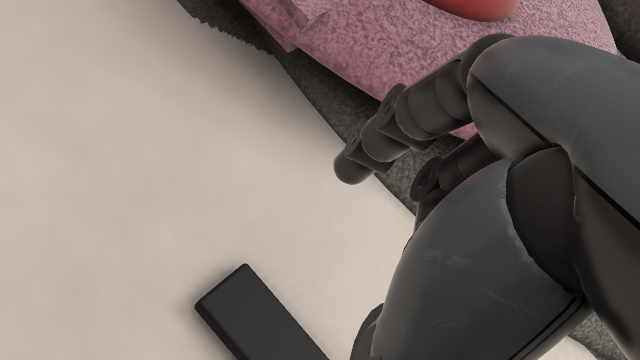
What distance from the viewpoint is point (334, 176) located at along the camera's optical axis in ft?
1.98

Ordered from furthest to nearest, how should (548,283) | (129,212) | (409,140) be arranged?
(129,212) > (409,140) > (548,283)

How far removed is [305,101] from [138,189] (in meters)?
0.24

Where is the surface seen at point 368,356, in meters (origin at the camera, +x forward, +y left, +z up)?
(0.109, -0.010, -0.036)

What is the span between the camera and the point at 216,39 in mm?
619

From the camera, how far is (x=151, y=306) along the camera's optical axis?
0.43m

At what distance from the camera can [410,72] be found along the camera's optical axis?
567 millimetres

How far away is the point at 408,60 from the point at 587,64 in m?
0.49

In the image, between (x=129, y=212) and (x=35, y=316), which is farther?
(x=129, y=212)

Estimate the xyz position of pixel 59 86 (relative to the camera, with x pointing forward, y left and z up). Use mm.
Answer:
(492, 242, 87)

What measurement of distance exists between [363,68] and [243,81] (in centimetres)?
14.5

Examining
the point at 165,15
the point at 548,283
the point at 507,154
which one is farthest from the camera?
the point at 165,15

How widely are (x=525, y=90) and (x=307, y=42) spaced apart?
18.15 inches

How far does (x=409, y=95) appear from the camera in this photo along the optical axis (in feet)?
0.52

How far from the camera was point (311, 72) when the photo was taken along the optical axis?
0.64 metres

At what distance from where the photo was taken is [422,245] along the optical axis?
9.5 cm

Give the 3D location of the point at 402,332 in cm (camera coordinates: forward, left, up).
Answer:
(9.8, -1.5, -2.8)

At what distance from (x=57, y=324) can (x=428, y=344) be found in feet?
1.24

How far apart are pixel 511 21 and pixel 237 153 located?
0.40m

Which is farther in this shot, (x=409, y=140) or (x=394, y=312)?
(x=409, y=140)

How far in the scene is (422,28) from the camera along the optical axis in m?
0.59

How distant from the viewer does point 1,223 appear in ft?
1.35

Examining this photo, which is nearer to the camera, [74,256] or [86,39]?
[74,256]
